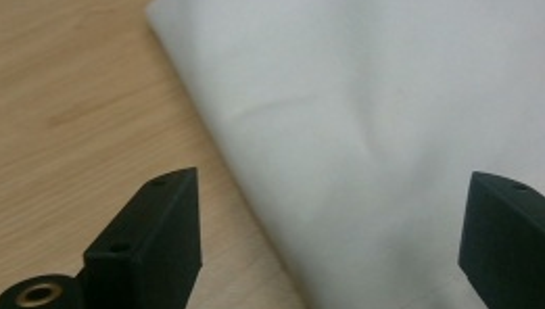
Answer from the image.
<question>Which is nearer to the camera, would you say: point <105, 63> or point <253, 5>?</question>
<answer>point <253, 5></answer>
<question>Estimate the camera's range to point <145, 241>. Report lengths in centimetres.</question>
<answer>7.1</answer>
<question>checking depth order, point <518, 201> or point <477, 149> nearer the camera?</question>
<answer>point <518, 201></answer>
<question>Point <518, 201> is how far from point <105, 63>? Report lengths in centimetres.</question>
<answer>18.3</answer>
<question>Point <253, 5> from point <72, 53>, distance? Report lengths in centimetres.</question>
<answer>9.4</answer>
<question>Find the depth of point <487, 151>. Report lengths in centimetres.</question>
<answer>13.6</answer>
